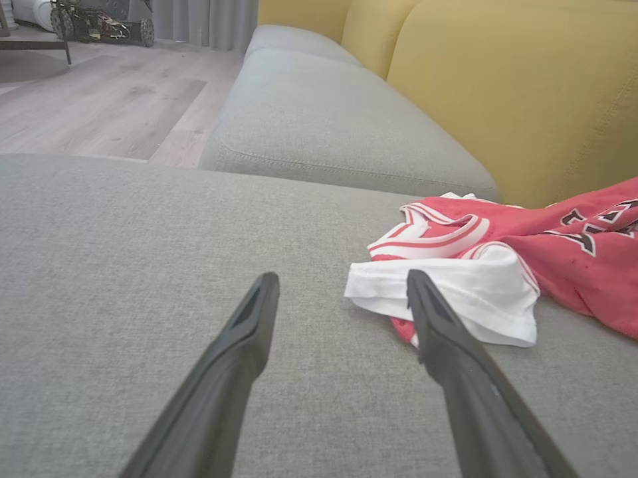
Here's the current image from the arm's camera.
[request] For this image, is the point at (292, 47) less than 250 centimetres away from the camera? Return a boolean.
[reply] true
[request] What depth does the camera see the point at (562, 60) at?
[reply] 55.2 centimetres
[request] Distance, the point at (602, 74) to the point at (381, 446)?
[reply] 64.8 centimetres
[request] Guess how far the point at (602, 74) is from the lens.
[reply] 48.1 centimetres
